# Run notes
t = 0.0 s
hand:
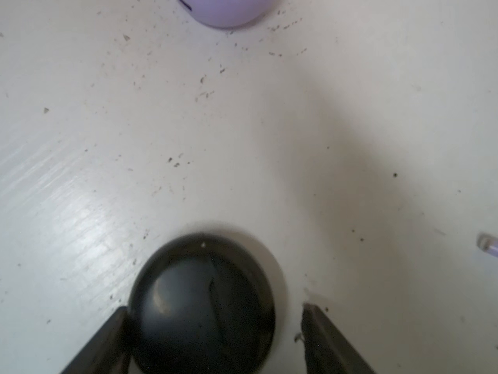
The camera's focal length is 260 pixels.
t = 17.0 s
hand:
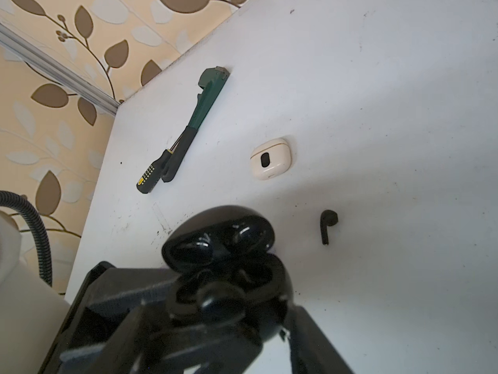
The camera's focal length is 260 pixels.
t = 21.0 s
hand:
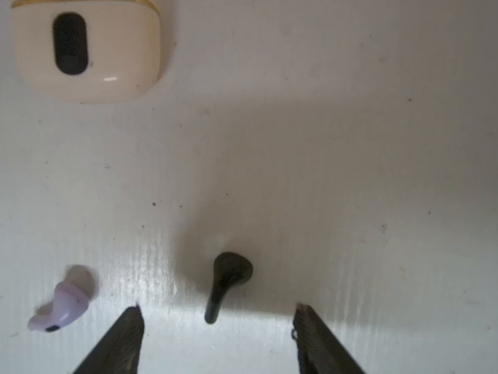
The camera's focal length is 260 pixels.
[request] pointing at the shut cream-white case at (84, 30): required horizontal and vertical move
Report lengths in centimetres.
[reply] left 4.3 / up 8.7
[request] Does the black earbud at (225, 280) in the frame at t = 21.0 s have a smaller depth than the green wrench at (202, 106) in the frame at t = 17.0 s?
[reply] yes
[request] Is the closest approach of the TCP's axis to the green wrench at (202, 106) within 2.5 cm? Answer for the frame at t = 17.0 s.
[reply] no
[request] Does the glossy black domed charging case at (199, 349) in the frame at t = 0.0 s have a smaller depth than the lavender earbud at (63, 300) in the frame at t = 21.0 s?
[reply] yes
